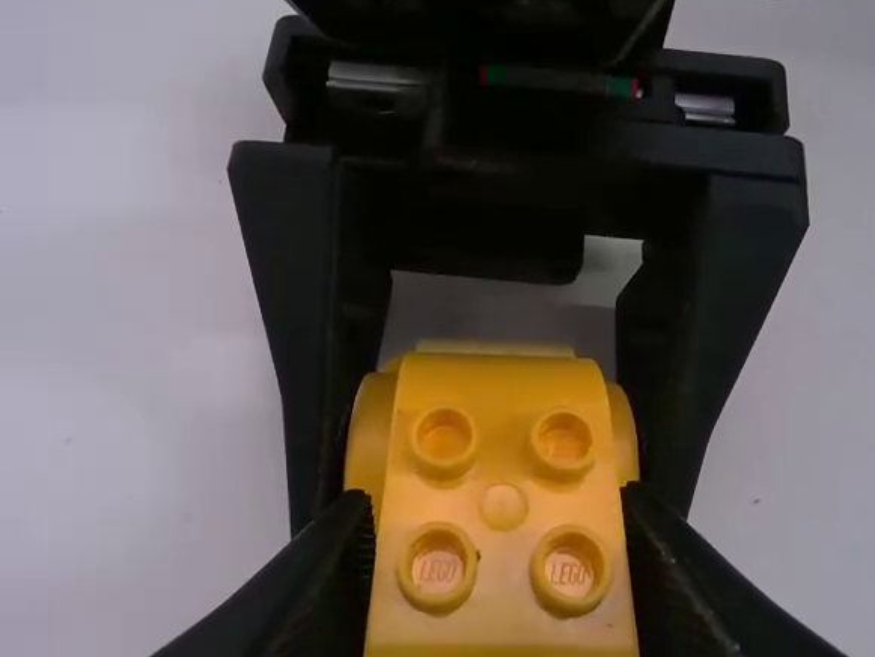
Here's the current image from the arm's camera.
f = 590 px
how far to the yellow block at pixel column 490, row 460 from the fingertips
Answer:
1.5 cm.
